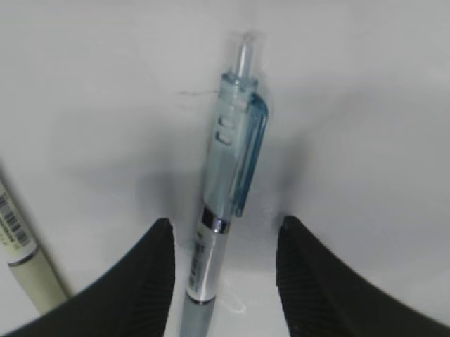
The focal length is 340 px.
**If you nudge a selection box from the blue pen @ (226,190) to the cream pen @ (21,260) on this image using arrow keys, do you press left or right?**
left

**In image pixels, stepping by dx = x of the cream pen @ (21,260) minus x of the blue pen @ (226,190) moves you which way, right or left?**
left

